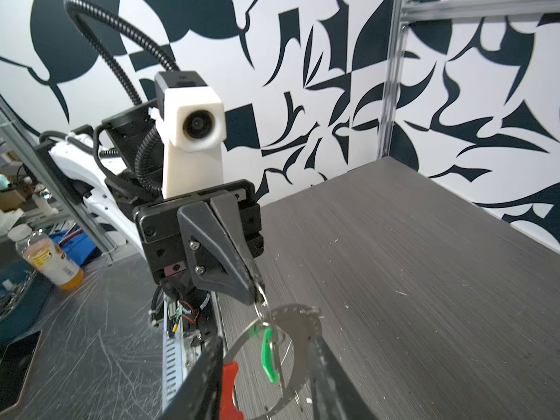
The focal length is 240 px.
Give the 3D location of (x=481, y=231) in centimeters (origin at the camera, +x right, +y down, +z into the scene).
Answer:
(48.4, 4.9, 59.7)

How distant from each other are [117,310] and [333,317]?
52.1 centimetres

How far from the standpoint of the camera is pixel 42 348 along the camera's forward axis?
51.3cm

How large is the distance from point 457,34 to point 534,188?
381 millimetres

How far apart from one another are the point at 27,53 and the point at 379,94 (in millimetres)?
937

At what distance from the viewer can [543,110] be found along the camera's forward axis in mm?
513

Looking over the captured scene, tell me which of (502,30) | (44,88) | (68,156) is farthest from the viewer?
(502,30)

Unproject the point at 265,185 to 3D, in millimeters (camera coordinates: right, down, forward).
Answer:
(-56, -81, 848)

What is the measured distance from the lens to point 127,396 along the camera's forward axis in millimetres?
422

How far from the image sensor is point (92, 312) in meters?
0.567

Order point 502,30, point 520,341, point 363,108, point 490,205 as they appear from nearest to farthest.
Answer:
point 520,341 < point 502,30 < point 490,205 < point 363,108

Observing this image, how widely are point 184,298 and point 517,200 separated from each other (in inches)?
31.58

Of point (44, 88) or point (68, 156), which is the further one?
point (44, 88)

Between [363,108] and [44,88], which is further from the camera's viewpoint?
[363,108]

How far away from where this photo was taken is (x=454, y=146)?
2.284 feet

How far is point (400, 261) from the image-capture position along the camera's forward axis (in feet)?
1.846

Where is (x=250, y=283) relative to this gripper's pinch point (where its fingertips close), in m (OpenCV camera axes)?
(-0.011, -0.011, 0.042)

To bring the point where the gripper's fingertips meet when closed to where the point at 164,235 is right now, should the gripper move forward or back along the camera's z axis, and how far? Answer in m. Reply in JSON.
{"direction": "forward", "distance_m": 0.077}

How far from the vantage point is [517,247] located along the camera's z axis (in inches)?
21.78

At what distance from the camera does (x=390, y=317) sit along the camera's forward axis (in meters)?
0.473

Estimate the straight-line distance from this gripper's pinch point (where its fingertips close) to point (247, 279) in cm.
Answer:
4.7

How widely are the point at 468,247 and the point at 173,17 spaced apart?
2.724ft

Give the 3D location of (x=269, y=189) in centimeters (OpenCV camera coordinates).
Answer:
(-4.4, -6.8, 86.1)

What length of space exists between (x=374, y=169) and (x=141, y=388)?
0.861m

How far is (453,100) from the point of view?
0.663 m

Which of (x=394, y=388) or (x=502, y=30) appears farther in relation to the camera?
(x=502, y=30)

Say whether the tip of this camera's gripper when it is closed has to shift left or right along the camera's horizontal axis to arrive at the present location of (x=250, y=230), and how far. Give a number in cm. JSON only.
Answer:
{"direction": "left", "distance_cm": 2.3}
